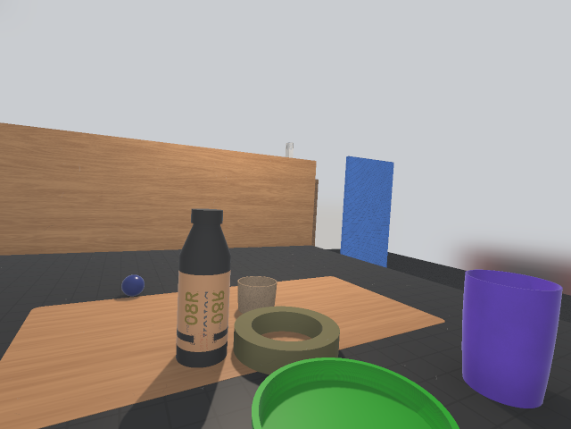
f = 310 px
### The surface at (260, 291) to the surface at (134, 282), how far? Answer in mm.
194 mm.

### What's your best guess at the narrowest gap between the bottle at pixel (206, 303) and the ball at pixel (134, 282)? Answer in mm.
177 mm.

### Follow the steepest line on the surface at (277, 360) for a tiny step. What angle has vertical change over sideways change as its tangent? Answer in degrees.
90°.

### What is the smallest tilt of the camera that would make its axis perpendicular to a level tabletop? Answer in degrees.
87°.

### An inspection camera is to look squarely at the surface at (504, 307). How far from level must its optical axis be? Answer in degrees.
1°.

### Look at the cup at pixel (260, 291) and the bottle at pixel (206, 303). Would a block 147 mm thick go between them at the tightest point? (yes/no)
No.

